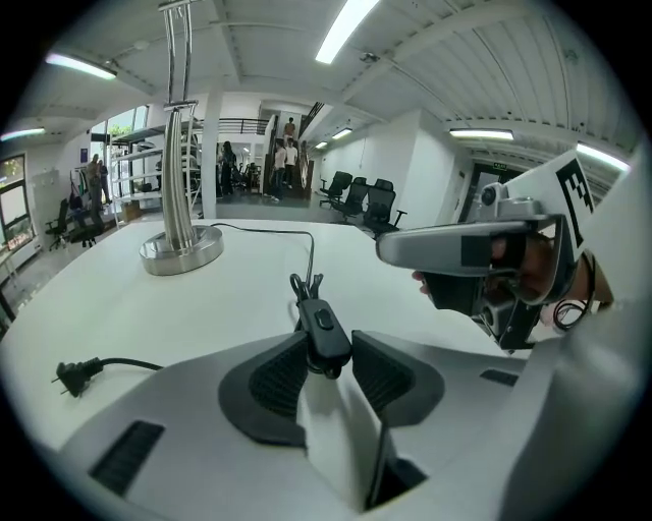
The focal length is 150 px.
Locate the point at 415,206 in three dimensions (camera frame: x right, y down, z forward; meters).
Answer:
(1.912, -1.116, 2.980)

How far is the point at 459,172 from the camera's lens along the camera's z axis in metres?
2.89

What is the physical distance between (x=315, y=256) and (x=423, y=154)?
3.57 meters

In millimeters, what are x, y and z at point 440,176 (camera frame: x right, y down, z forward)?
(2581, -1841, 2786)

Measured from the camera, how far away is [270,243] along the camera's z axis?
31.2 centimetres

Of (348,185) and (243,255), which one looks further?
(348,185)

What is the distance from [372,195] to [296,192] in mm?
3213

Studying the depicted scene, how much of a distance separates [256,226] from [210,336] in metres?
0.32

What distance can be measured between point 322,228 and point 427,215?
12.274 ft

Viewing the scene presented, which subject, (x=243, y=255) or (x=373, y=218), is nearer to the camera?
(x=243, y=255)

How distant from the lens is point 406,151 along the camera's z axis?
2497mm

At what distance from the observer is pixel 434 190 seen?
9.589 ft

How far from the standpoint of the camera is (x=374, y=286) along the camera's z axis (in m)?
0.24

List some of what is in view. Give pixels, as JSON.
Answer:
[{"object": "desk lamp", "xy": [182, 249]}, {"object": "black cord", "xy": [311, 250]}]

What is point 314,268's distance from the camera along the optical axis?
261 mm

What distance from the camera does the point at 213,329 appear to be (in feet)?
0.42

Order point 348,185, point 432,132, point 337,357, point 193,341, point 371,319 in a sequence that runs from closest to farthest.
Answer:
point 337,357 < point 193,341 < point 371,319 < point 432,132 < point 348,185

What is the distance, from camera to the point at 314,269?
0.843ft
